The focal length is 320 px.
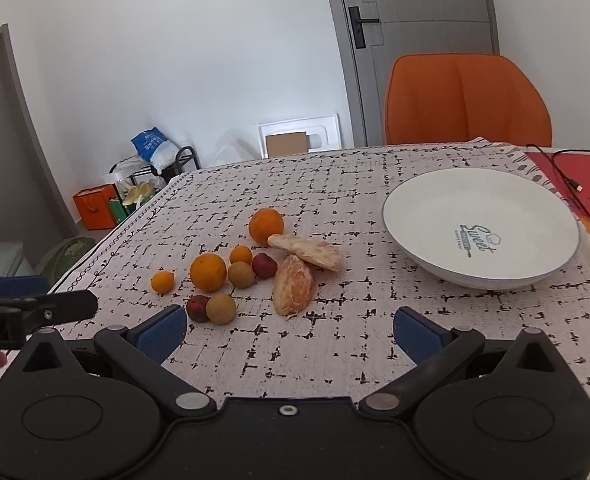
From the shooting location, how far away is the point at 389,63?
1456mm

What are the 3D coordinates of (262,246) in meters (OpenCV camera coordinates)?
(-0.037, 0.008, 0.369)

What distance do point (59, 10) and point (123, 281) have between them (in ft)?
8.486

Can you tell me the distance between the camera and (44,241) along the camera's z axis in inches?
84.92

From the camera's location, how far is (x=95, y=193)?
2138 millimetres

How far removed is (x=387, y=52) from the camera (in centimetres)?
142.6

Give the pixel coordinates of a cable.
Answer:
(574, 186)

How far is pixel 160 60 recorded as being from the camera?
1.666 meters

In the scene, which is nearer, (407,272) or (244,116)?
(407,272)

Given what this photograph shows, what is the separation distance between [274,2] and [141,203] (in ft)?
4.609

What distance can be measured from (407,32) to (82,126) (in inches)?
92.05

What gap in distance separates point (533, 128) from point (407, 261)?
0.674m

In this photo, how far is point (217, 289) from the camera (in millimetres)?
317

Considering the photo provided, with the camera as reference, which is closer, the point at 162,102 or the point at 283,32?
the point at 283,32

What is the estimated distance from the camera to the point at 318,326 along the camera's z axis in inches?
10.00

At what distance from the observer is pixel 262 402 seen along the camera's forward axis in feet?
0.191

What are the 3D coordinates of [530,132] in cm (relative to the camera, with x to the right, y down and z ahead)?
(60.7, -26.9, 63.4)

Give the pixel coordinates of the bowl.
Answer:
(413, 243)

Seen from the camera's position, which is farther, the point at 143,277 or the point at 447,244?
the point at 143,277
